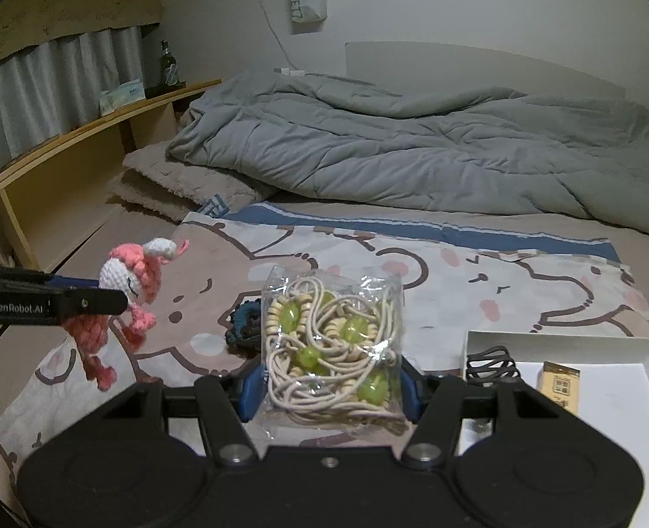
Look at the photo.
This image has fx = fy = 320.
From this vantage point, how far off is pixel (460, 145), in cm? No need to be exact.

I'd estimate 77cm.

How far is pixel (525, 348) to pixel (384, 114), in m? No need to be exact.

Approximately 0.81m.

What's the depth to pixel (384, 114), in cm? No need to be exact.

It's about 90cm away.

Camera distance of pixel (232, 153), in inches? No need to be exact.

Maybe 29in.

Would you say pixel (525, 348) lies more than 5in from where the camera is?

yep

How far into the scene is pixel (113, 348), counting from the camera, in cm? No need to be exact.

That's 42cm.

